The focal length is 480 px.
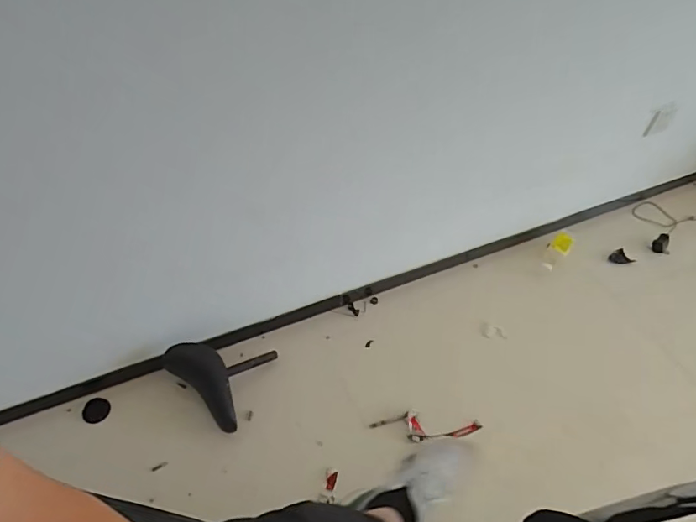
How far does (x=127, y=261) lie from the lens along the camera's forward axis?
43.42 inches

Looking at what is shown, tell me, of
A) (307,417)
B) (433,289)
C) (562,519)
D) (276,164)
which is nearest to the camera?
(562,519)

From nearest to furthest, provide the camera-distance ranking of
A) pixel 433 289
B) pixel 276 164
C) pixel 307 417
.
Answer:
pixel 276 164 → pixel 307 417 → pixel 433 289

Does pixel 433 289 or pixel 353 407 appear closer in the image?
pixel 353 407

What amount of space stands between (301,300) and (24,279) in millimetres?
617

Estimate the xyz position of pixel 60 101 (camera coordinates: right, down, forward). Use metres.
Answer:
(-0.619, -0.344, 1.030)

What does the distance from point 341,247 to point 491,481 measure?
2.079 ft

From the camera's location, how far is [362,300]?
128.3 cm

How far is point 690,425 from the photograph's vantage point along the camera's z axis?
1.100 m

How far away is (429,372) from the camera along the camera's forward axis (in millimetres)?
1142

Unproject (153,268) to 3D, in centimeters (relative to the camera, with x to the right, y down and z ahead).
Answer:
(-45.2, 1.8, 111.2)

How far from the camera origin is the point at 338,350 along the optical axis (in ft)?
3.866

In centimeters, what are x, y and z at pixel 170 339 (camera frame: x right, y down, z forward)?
(-41.6, 18.4, 112.1)

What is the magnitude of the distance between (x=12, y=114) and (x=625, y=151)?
4.954 ft

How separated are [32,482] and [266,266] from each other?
2.744 feet

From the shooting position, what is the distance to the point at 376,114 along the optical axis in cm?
80.0

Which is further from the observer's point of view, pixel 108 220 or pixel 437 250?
pixel 437 250

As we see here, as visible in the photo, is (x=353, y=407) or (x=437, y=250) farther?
(x=437, y=250)

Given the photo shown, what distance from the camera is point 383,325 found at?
48.51 inches

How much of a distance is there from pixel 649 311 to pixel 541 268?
0.957ft

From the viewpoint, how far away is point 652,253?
1.406 metres

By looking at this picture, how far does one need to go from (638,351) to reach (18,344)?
146.3 centimetres

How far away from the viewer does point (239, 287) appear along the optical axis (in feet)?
3.709
